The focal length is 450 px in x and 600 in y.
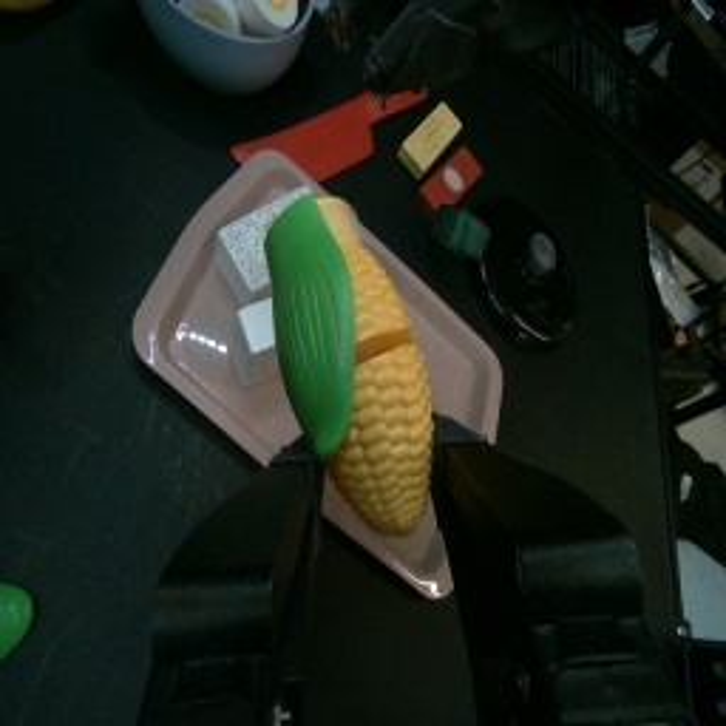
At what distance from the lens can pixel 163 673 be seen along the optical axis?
6.9 centimetres

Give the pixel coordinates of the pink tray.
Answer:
(214, 313)

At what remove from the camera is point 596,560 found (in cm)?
7.3

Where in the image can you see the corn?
[364,355]

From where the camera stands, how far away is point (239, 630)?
70 mm

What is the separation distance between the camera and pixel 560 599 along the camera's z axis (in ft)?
0.23

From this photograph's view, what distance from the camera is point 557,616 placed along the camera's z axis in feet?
0.23

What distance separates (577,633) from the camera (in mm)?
71

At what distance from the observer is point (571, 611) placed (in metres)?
0.07
